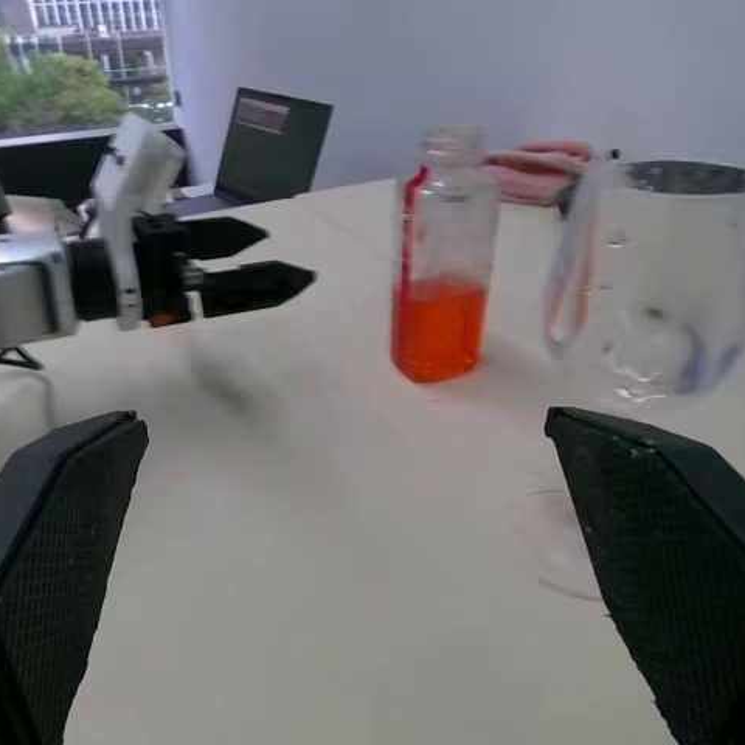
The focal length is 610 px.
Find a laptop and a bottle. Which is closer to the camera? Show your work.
Laptop: at (275, 140), depth ≈ 100.1 cm
Bottle: at (450, 202), depth ≈ 34.6 cm
Compare the depths: 34.6 < 100.1
Closer to the camera: bottle
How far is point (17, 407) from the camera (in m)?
0.410
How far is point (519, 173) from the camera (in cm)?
73.5
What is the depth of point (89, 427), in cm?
8.8
